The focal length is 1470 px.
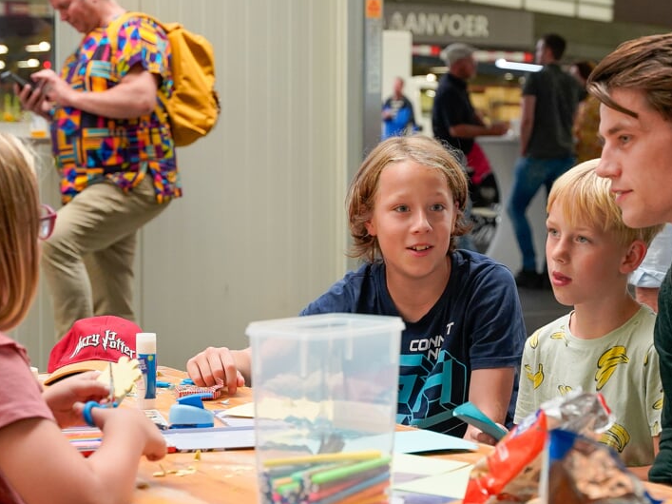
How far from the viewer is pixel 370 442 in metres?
1.84

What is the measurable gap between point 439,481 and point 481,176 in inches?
403

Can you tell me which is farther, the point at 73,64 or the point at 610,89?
the point at 73,64

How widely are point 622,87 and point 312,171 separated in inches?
191

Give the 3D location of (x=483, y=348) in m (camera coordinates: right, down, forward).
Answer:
(0.30, 0.19, 2.95)

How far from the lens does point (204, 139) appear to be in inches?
262

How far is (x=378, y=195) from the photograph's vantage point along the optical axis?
9.88 ft

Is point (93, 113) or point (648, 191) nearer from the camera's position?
point (648, 191)

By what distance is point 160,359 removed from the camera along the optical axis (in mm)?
6482

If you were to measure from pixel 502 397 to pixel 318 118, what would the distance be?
4.05 metres

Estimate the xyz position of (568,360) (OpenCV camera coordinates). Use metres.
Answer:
(0.45, 0.21, 2.79)

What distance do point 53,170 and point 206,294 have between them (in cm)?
88

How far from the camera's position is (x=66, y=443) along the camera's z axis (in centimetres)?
190

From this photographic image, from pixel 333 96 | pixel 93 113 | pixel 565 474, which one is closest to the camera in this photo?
pixel 565 474

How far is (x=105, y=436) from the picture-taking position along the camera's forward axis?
6.68 feet

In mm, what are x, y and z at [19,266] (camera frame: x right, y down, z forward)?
(-427, 20, 2021)

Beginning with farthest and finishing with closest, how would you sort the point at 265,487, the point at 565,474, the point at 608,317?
1. the point at 608,317
2. the point at 265,487
3. the point at 565,474

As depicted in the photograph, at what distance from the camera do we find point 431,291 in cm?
303

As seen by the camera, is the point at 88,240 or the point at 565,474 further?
the point at 88,240

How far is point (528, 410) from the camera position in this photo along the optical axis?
9.46ft

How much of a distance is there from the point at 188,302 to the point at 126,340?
3.46 meters

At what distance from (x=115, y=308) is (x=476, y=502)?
4.58m

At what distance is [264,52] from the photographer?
6743 mm
